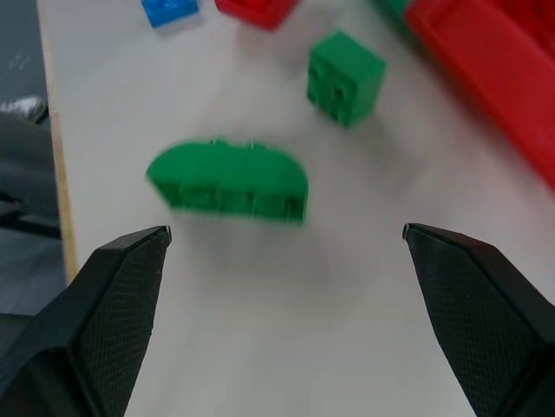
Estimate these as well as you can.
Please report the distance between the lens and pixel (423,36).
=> approx. 6.4 in
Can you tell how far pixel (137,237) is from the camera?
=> approx. 3.4 in
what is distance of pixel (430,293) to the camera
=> approx. 3.5 in
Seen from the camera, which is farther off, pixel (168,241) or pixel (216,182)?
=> pixel (216,182)
